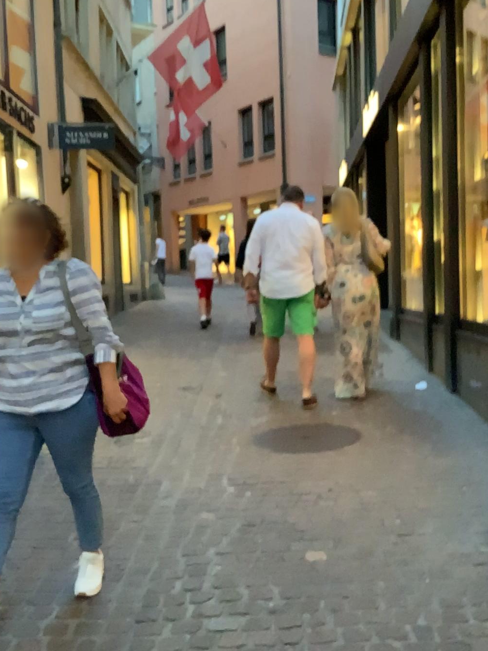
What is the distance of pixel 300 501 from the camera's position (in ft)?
13.0

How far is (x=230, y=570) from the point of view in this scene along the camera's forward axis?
3.18m

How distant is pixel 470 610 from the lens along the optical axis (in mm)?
2726

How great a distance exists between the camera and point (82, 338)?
2.86 metres

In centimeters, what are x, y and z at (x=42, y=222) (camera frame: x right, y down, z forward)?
(-73, -37, 282)

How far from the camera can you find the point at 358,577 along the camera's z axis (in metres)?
3.05

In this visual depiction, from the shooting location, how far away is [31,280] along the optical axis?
2.87 metres

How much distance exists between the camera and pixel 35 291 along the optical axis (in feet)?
9.36

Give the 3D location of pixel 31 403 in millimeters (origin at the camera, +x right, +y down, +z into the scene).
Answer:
(-780, 287, 2854)

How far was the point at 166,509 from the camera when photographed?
12.9ft

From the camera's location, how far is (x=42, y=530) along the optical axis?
3.67 meters

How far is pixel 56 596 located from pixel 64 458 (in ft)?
1.79

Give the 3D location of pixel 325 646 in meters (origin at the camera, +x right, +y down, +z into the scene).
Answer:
(0.27, 1.05, 2.55)

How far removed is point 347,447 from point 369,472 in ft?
1.77
